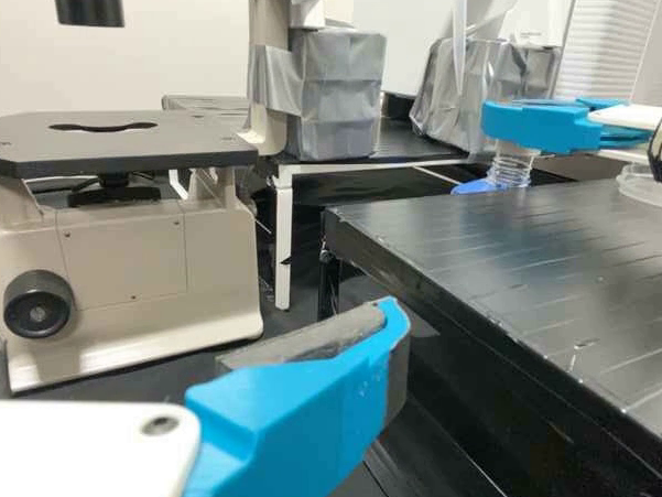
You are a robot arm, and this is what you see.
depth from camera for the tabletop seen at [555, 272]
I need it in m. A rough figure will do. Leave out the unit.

0.26

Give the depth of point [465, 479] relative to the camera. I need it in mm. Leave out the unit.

261

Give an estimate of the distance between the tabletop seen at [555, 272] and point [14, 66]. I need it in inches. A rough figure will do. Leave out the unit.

38

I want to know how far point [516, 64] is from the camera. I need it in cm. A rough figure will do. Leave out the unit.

49

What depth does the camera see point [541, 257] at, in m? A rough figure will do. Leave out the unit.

0.27

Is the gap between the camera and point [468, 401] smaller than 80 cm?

Yes

